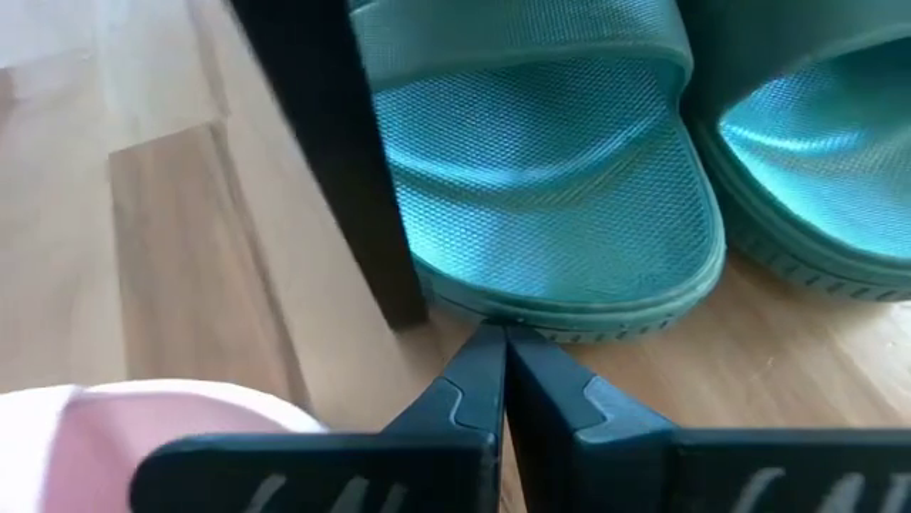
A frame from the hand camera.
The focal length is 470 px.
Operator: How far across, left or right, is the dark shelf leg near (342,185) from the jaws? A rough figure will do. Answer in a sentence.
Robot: The lateral shift required before the jaws line up with the dark shelf leg near (342,185) is 3 centimetres left.
